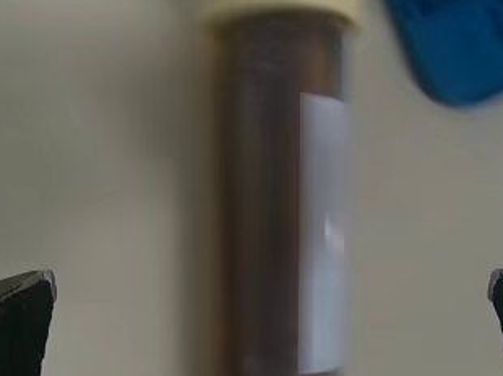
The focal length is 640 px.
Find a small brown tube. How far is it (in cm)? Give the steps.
Pixel: (281, 17)
Edges: (214, 237), (343, 237)
Size in the image = 343 - 214 = 129 px
Actual size ≈ 2.9 cm
Depth = focal length × actual size / size in the image = 640 × 2.9 / 129 = 14.4 cm
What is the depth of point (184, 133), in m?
0.154
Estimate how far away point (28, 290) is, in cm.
9.0
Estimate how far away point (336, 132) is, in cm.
14.2
